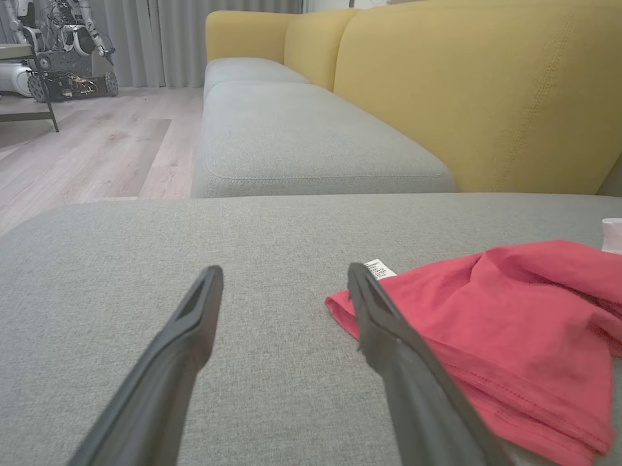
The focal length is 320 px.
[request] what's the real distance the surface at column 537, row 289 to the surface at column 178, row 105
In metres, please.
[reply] distance from the surface at column 537, row 289 to the surface at column 178, row 105 is roughly 2.794 metres
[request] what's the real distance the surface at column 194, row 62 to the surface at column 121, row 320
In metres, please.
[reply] distance from the surface at column 194, row 62 to the surface at column 121, row 320 is roughly 3.658 metres
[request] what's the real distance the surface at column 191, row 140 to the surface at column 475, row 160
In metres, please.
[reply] distance from the surface at column 191, row 140 to the surface at column 475, row 160 is roughly 1.535 metres
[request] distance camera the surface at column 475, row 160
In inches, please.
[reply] The estimated depth of the surface at column 475, row 160 from the camera is 28.6 inches.
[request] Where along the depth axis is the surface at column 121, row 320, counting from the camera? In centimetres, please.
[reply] The distance between the lens and the surface at column 121, row 320 is 22.9 centimetres.
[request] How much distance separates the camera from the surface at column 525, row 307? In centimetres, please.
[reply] The surface at column 525, row 307 sits 22.9 centimetres from the camera.
